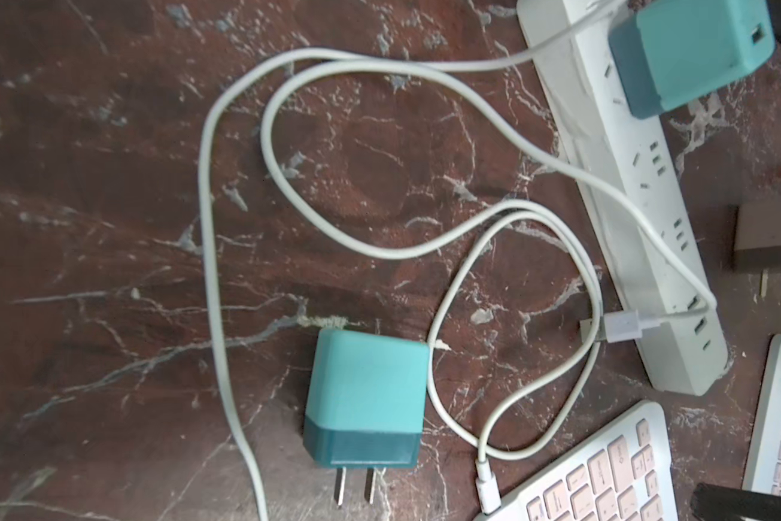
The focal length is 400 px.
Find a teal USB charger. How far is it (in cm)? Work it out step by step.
Position in the image: (370, 372)
Endpoints: (305, 412), (422, 428)
Size in pixels = √((422 − 305)² + (428 − 412)²) = 118 px
Physical size ≈ 4.3 cm
Depth = focal length × physical size / size in pixels = 400 × 4.3 / 118 = 14.6 cm
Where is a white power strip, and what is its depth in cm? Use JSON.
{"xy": [614, 143], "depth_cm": 19.1}
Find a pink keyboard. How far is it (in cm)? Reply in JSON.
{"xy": [593, 512], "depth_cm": 22.8}
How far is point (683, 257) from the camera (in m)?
0.216
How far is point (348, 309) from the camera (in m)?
0.165
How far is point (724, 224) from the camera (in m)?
0.279
